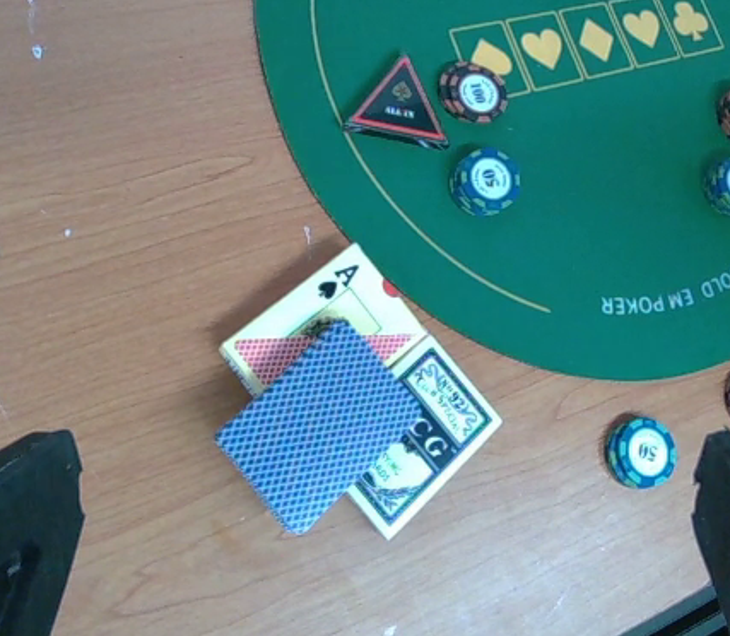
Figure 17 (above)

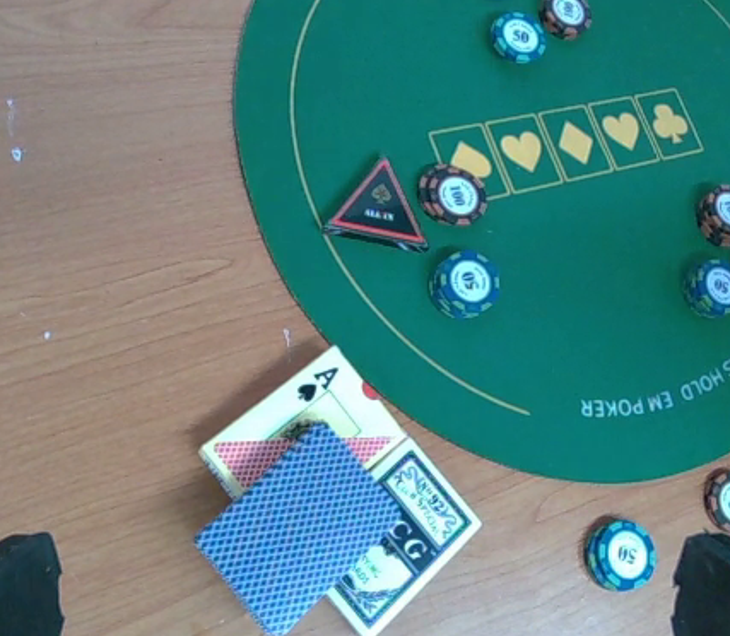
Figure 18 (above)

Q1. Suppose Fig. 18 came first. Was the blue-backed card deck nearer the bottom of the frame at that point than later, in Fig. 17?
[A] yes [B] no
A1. [A] yes

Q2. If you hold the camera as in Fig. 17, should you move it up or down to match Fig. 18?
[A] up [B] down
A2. [A] up

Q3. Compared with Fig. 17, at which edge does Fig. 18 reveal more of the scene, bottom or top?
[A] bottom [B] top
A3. [B] top

